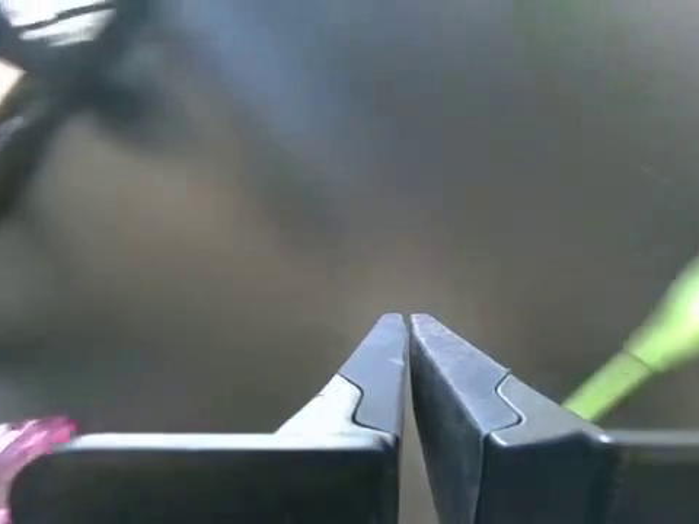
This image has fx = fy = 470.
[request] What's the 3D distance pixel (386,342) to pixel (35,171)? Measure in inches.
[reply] 19.6 inches
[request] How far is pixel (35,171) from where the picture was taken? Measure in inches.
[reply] 18.3 inches
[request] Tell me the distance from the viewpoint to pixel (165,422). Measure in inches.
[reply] 12.9 inches
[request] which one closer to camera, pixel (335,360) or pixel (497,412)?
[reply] pixel (497,412)
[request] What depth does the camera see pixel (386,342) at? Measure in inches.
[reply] 3.5 inches
